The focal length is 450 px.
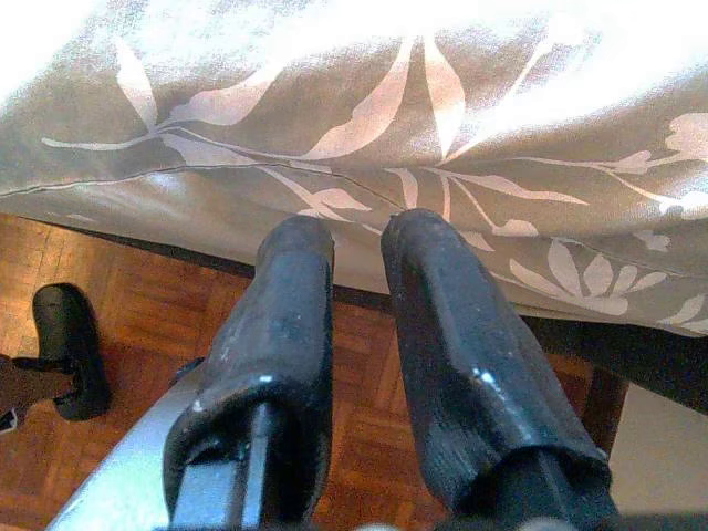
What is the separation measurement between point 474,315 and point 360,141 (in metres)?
0.090

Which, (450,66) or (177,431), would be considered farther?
(450,66)

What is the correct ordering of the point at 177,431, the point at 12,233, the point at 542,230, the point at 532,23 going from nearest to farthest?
the point at 177,431 → the point at 532,23 → the point at 542,230 → the point at 12,233

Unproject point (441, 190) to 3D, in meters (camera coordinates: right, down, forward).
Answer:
(0.034, -0.027, 0.171)

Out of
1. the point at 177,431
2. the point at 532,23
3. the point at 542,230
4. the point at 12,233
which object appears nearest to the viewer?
the point at 177,431

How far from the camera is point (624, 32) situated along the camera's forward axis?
116mm

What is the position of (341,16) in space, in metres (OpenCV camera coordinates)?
(-0.003, -0.065, 0.118)

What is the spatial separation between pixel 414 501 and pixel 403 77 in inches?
29.52

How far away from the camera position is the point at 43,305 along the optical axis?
64.4 cm

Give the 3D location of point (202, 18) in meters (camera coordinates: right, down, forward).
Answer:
(-0.042, -0.067, 0.123)

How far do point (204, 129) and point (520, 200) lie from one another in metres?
0.112

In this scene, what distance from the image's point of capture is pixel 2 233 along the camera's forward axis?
0.644 metres

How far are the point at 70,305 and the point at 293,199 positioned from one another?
59.0 cm

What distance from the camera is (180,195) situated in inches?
9.56

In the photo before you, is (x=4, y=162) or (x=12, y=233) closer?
(x=4, y=162)

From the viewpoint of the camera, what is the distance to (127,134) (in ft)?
0.491

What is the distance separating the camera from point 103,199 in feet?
0.848

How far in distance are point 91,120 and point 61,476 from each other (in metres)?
0.748

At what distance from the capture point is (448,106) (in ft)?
0.424

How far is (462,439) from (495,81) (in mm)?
101

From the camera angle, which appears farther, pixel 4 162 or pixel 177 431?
pixel 4 162

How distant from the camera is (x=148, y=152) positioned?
0.536 ft

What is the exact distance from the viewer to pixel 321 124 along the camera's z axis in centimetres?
13.7
